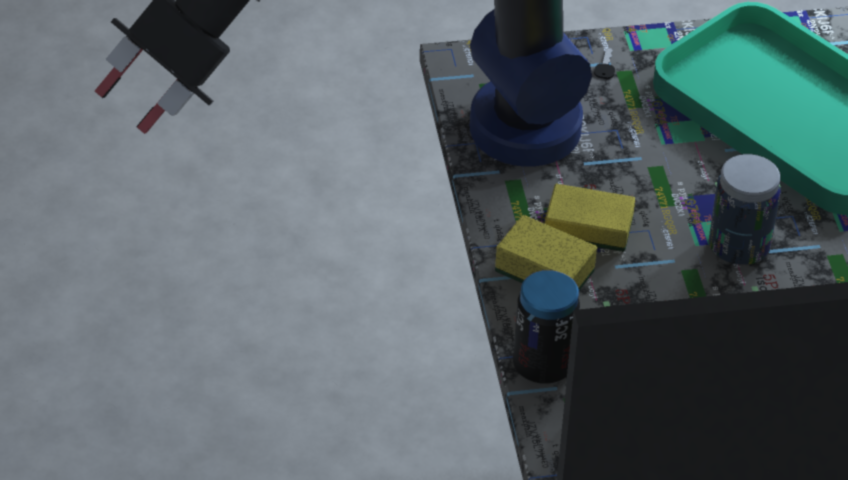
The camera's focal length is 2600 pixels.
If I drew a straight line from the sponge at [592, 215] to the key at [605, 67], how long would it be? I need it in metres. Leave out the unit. 0.28
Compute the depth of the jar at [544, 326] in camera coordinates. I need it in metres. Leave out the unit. 2.67
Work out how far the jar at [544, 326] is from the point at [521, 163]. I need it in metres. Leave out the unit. 0.34
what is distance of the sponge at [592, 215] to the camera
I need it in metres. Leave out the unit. 2.88
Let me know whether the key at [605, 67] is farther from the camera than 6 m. No.
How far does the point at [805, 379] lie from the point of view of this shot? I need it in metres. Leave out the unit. 2.36
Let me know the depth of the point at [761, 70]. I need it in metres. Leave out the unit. 3.10
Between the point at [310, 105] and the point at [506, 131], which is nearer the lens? point at [506, 131]
